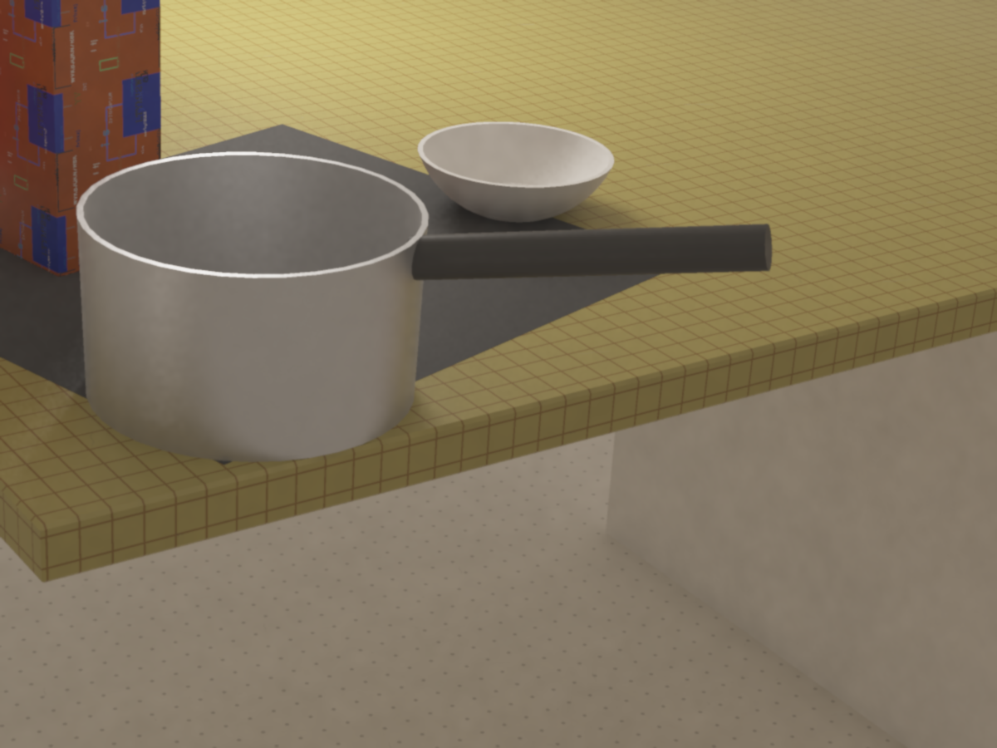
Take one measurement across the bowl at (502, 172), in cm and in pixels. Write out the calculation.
Real size: about 11.1 cm
Edges: (427, 172), (609, 172)
Apparent size = 609 - 427 = 182 px
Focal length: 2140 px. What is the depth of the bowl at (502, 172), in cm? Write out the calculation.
Distance from the camera = focal length * real size / apparent size = 2140 * 11.1 / 182 = 130.5 cm
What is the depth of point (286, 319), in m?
0.976
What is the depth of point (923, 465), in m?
2.176
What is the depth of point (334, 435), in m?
1.015
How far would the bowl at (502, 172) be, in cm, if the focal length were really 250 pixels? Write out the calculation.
Distance from the camera = focal length * real size / apparent size = 250 * 11.1 / 182 = 15.2 cm
